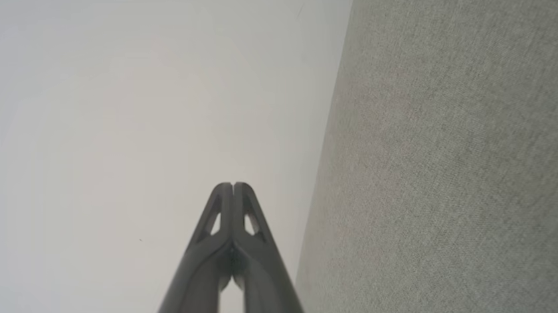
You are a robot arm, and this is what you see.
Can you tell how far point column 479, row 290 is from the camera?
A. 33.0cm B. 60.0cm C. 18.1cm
C

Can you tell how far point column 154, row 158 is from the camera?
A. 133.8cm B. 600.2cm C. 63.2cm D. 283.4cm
C

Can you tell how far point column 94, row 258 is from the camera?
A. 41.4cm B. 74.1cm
B

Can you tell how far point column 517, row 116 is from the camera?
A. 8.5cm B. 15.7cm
B

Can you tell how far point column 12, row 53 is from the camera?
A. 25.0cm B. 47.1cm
B

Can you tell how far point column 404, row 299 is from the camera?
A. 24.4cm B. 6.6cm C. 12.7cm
A

